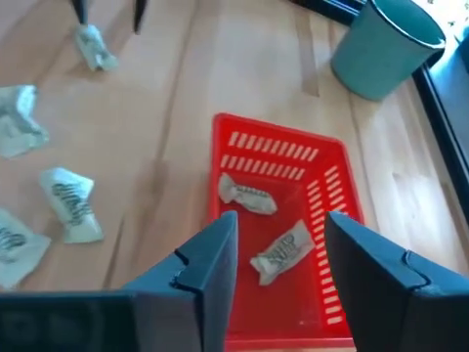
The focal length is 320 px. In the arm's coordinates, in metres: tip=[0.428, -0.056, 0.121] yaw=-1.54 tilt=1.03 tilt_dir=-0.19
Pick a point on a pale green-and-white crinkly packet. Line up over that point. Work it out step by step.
Pale green-and-white crinkly packet: pixel (20, 136)
Spot straight below the gripper: (207, 313)
Offset right in the picture: about -0.144 m
Offset up in the picture: about 0.101 m
Picture right, in the arm's axes = (cos(yaw), sin(yaw)) = (cos(-1.54), sin(-1.54)) = (0.031, -1.000)
Picture up, in the arm's axes = (-sin(yaw), cos(yaw)) = (1.000, 0.031)
Move = offset right * picture right + offset up * picture up = -0.144 * (0.031, -1.000) + 0.101 * (1.000, 0.031) = (0.097, 0.147) m
New position = tip + move = (0.428, -0.056) + (0.097, 0.147) = (0.525, 0.091) m
Distance to move = sqrt(0.097^2 + 0.147^2) = 0.176 m
Lined up before moving (within 0.02 m)? 0.176 >= 0.02, so no
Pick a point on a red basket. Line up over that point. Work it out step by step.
Red basket: pixel (282, 160)
Spot straight below the gripper: (207, 313)
Offset right in the picture: about 0.047 m
Offset up in the picture: about 0.119 m
Picture right, in the arm's axes = (cos(yaw), sin(yaw)) = (cos(-1.54), sin(-1.54)) = (0.031, -1.000)
Picture up, in the arm's axes = (-sin(yaw), cos(yaw)) = (1.000, 0.031)
Move = offset right * picture right + offset up * picture up = 0.047 * (0.031, -1.000) + 0.119 * (1.000, 0.031) = (0.120, -0.043) m
New position = tip + move = (0.428, -0.056) + (0.120, -0.043) = (0.548, -0.099) m
Distance to move = sqrt(0.120^2 + (-0.043)^2) = 0.127 m
Lined up before moving (within 0.02 m)? 0.127 >= 0.02, so no
